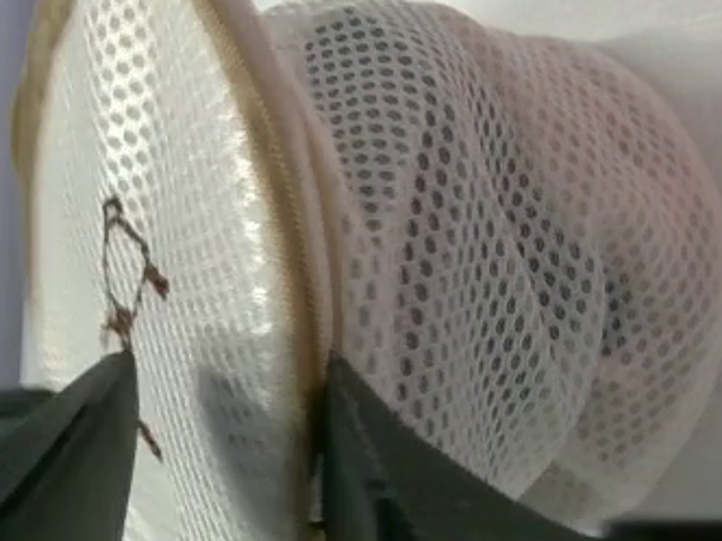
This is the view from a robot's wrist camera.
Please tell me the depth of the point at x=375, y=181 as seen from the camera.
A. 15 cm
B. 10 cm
A. 15 cm
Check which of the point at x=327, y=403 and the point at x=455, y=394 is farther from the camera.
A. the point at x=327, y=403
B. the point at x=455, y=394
B. the point at x=455, y=394
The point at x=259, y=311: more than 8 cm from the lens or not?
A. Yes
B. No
A. Yes
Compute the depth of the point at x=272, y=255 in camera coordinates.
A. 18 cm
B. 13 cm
B. 13 cm
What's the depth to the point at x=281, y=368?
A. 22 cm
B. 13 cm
B. 13 cm
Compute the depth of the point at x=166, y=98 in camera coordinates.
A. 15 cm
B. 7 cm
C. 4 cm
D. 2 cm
A. 15 cm
